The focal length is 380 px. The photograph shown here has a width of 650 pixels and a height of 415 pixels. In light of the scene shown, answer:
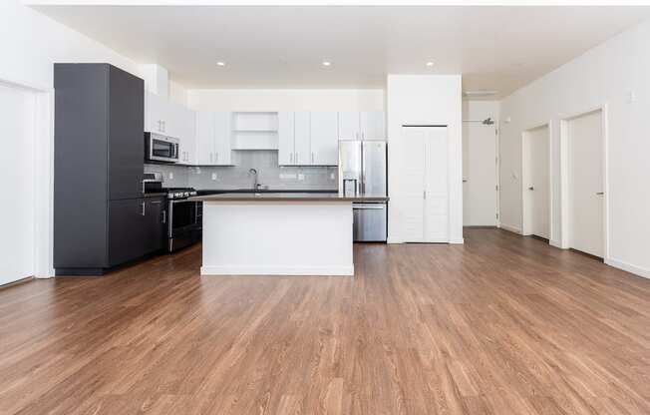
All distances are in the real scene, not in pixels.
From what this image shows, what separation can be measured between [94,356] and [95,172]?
2.54 m

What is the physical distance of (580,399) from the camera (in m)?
1.70

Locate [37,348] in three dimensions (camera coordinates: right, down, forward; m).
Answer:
(-1.70, 0.83, 2.25)

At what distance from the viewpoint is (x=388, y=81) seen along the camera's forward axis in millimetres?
6262

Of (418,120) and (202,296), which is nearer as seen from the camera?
(202,296)

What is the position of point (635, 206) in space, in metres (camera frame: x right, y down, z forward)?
(3.42, -0.02, 4.20)

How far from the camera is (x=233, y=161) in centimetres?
709

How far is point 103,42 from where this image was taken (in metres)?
4.80

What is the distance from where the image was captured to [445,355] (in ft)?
7.07

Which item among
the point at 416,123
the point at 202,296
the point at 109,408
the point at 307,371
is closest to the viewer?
the point at 109,408

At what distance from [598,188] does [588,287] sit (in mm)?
2016

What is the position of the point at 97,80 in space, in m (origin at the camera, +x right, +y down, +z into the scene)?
(-2.43, -1.35, 4.06)

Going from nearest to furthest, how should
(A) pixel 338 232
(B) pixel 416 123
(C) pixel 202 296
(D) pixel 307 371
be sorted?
1. (D) pixel 307 371
2. (C) pixel 202 296
3. (A) pixel 338 232
4. (B) pixel 416 123

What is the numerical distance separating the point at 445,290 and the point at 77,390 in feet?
9.30

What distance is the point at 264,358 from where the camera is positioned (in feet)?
6.96

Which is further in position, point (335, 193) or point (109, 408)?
point (335, 193)

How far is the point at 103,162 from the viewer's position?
160 inches

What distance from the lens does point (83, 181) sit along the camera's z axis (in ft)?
13.3

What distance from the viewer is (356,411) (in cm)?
162

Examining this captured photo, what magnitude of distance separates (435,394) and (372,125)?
5612mm

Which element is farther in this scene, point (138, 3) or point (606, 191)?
point (606, 191)

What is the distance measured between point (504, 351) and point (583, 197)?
415 cm

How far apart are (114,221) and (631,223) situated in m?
5.73
